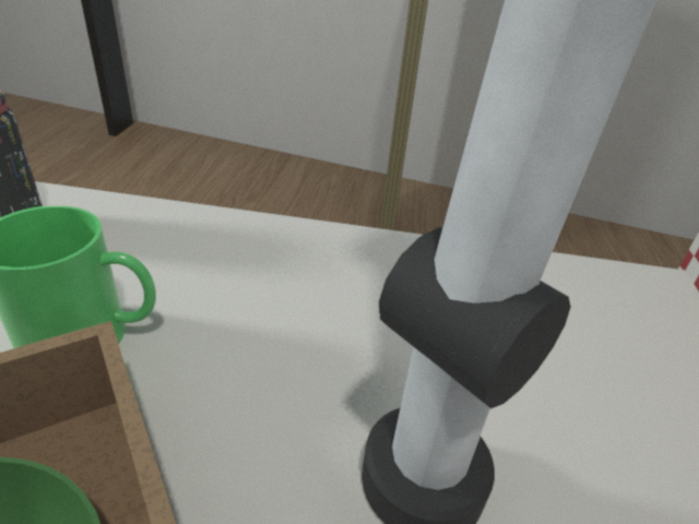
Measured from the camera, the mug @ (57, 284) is 0.371 metres away.
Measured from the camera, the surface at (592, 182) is 2.476 metres away.
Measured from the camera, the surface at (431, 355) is 0.258 metres away.
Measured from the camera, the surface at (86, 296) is 0.393 metres away.
